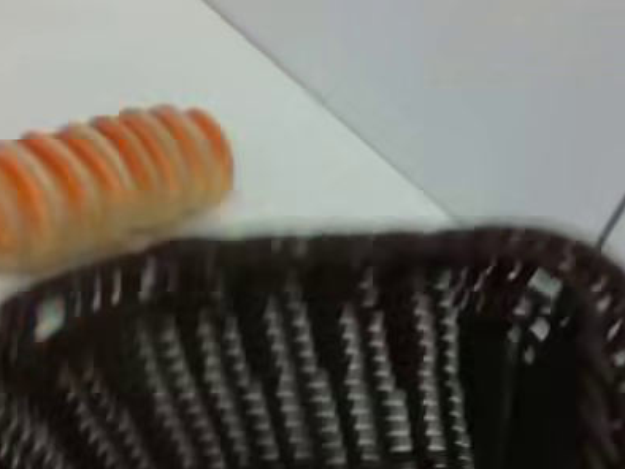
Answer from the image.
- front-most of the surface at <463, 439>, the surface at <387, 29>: The surface at <463, 439>.
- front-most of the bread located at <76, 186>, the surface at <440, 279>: The surface at <440, 279>.
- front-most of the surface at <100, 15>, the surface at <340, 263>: The surface at <340, 263>.
